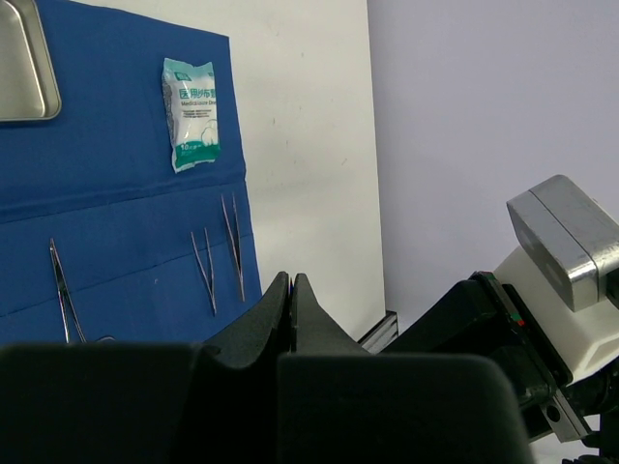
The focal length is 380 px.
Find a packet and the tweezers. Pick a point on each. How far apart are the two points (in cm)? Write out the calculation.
Packet: pixel (190, 101), depth ≈ 35.8 cm
Tweezers: pixel (235, 237), depth ≈ 45.2 cm
Difference in the image plane ≈ 13.3 cm
Depth difference = 45.2 - 35.8 = 9.4 cm
Distance = √(difference in the image plane² + depth difference²) = √(13.3² + 9.4²) = 16.3 cm
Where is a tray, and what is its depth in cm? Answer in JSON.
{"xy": [29, 89], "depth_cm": 28.0}
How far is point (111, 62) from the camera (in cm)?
32.7
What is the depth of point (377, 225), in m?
0.756
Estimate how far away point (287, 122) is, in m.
0.519
